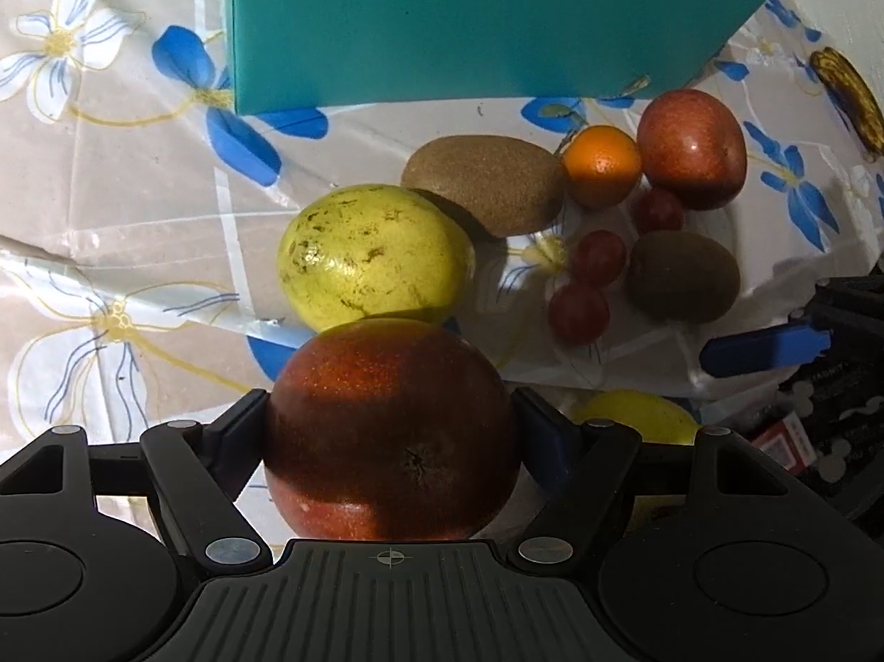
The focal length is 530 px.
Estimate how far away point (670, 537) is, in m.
0.058
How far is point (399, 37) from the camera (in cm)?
21.1
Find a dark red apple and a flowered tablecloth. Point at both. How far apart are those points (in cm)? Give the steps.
Dark red apple: pixel (388, 440), depth ≈ 10.9 cm
Flowered tablecloth: pixel (32, 156), depth ≈ 20.5 cm
Difference across the image ≈ 18.9 cm
Depth difference = 20.5 - 10.9 = 9.6 cm
Total distance = sqrt(difference across the image^2 + depth difference^2) = sqrt(18.9^2 + 9.6^2) = 21.2 cm
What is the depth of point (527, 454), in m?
0.126
